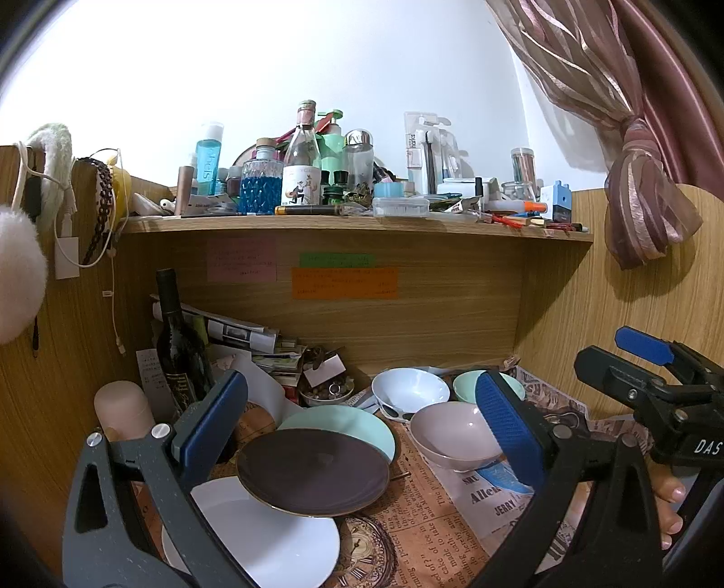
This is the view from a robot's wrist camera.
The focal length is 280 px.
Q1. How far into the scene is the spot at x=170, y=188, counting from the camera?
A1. ~43.5 centimeters

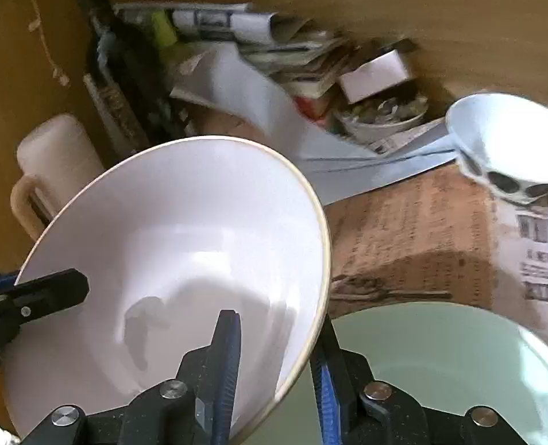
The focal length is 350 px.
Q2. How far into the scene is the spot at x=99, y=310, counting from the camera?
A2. ~16.9 centimeters

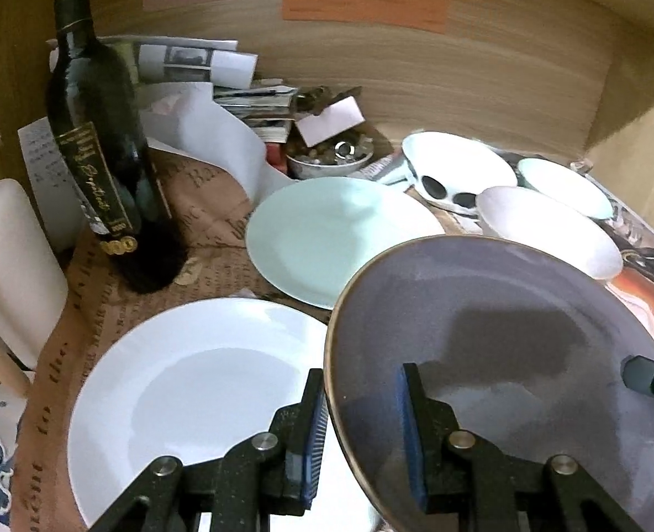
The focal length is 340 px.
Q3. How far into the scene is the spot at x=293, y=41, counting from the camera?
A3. ~35.0 centimeters

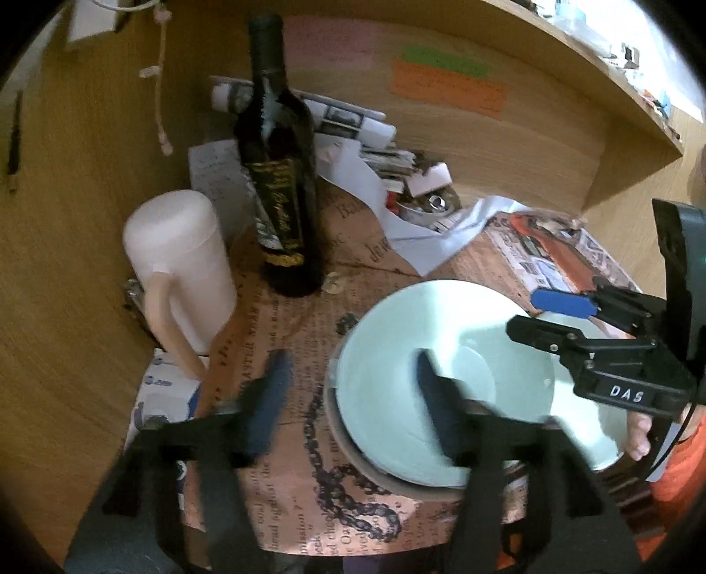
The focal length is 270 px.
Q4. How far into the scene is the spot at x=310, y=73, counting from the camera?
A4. ~31.2 centimeters

